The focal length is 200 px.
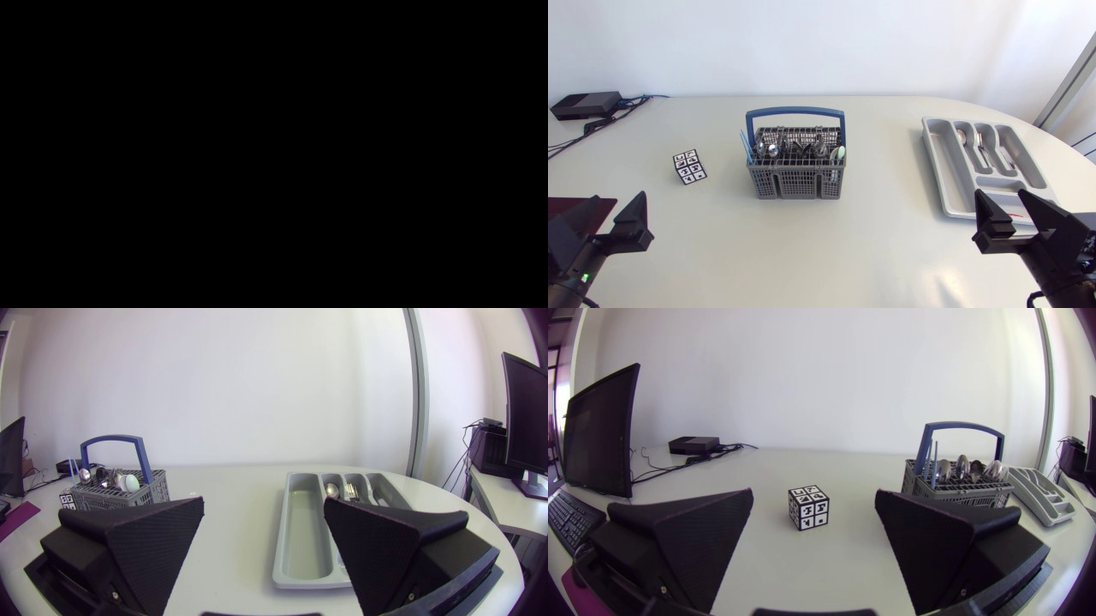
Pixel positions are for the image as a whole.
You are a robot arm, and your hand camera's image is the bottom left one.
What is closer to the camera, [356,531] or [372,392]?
[356,531]

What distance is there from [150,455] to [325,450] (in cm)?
80.7

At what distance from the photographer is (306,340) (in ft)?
2.29

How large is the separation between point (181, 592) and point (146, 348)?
95.6 cm

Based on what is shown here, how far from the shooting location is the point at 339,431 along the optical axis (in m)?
0.79

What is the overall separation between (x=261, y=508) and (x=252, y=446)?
37.5cm

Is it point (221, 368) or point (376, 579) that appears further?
point (221, 368)

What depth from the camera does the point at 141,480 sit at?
0.33 metres

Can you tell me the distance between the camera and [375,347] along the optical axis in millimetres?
689

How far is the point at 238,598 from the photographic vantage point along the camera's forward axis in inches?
8.35

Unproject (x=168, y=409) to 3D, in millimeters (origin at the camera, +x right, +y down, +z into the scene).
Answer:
(-427, -189, 770)

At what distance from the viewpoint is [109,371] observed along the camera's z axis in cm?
71.2

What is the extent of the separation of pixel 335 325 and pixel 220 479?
0.79m

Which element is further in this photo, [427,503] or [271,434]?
[271,434]

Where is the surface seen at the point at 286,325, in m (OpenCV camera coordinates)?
(0.084, -0.525, 0.682)

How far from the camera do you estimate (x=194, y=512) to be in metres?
0.10

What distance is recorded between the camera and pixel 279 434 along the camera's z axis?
31.22 inches
